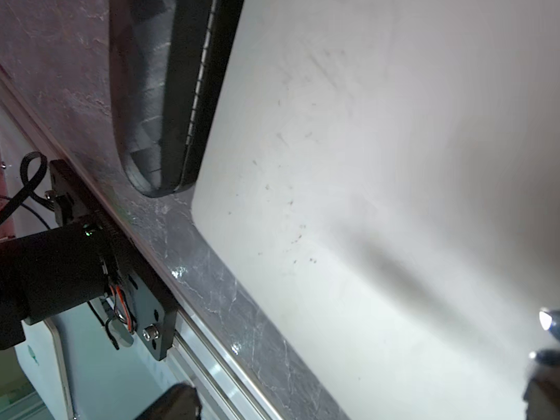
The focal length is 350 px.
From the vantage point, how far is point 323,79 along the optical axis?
11.8cm

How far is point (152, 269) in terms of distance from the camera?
12.12 inches

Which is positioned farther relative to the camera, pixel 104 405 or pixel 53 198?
pixel 104 405

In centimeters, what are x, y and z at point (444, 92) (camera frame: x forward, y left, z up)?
(8.8, -4.5, 3.0)

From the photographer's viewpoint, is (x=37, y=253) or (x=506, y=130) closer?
(x=506, y=130)

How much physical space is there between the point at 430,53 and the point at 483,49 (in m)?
0.014

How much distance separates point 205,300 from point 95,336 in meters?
0.295

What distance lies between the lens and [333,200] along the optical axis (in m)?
0.128

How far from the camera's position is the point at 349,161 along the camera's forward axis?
0.118 meters

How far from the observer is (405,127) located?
9.9 centimetres

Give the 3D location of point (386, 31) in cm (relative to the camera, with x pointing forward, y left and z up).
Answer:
(9.6, -3.1, 4.9)

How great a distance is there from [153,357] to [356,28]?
335 mm

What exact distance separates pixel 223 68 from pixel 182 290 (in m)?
0.176

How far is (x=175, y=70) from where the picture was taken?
0.150 meters

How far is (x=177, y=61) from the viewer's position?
0.147 metres

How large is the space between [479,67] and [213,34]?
10.2cm

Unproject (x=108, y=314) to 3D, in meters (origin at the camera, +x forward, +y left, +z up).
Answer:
(0.413, 0.171, -0.101)

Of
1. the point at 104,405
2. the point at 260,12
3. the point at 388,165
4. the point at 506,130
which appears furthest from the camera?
the point at 104,405

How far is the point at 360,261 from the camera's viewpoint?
0.127 meters

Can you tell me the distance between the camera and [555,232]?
0.250ft

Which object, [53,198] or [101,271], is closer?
[101,271]

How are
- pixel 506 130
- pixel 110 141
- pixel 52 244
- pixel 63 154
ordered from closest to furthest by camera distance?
1. pixel 506 130
2. pixel 110 141
3. pixel 52 244
4. pixel 63 154
